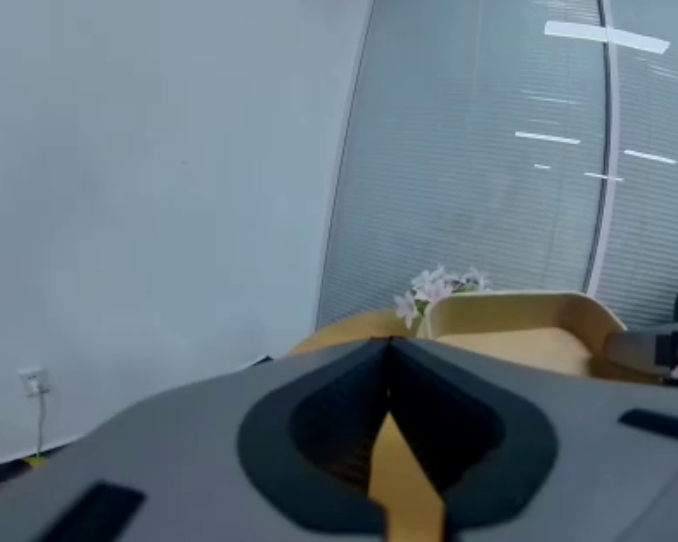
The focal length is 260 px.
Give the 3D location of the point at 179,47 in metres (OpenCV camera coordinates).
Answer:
(-0.531, -0.644, 0.574)

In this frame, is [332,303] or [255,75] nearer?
[255,75]

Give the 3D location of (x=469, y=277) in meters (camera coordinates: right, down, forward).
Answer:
(0.284, 0.023, 0.532)

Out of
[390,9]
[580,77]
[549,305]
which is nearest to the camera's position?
[549,305]

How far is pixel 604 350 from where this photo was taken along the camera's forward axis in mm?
152

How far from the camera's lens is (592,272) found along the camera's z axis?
64.5 cm

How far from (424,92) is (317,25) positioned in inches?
25.08

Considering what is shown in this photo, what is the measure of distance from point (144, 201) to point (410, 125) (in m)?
0.976

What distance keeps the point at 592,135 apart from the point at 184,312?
160.2 centimetres

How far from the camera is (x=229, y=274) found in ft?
3.381

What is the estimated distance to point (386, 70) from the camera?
892 mm

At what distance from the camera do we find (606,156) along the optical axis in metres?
0.551

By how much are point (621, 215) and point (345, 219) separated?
107.9 centimetres

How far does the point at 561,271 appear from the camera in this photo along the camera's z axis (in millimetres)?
719

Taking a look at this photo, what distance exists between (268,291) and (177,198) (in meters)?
0.568

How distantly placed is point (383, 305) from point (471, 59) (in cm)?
107.4

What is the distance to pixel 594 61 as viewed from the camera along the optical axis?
0.472m

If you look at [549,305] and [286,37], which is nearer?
[549,305]

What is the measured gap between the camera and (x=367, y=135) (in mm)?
994

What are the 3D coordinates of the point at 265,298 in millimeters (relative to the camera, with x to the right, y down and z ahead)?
(-331, 129, 1199)

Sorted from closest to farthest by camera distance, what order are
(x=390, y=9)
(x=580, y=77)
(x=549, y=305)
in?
1. (x=549, y=305)
2. (x=580, y=77)
3. (x=390, y=9)

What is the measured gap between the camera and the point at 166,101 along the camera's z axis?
2.063ft

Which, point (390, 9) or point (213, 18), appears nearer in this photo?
point (213, 18)
